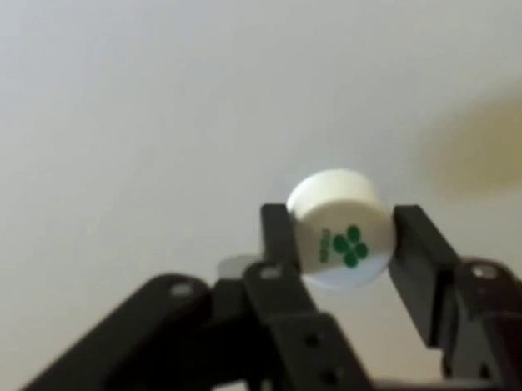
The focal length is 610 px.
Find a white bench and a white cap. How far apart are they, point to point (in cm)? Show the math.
White bench: at (32, 125), depth ≈ 18.5 cm
White cap: at (339, 230), depth ≈ 16.4 cm
Gap across the image ≈ 9.4 cm
Depth gap = 18.5 - 16.4 = 2.1 cm
Straight-line distance = √(gap across the image² + depth gap²) = √(9.4² + 2.1²) = 9.6 cm
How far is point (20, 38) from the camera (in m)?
0.17
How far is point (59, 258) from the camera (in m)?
0.20
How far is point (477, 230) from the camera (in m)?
0.19
